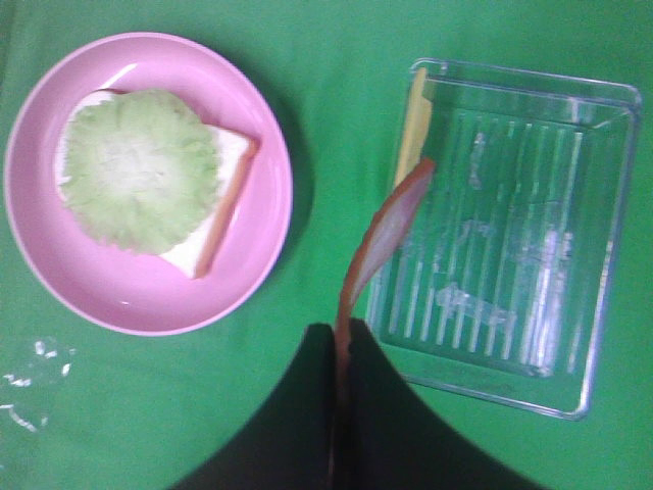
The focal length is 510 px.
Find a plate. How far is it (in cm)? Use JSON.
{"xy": [130, 293], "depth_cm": 38.1}
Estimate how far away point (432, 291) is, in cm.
36.1
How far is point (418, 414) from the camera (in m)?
0.078
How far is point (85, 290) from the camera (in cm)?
37.5
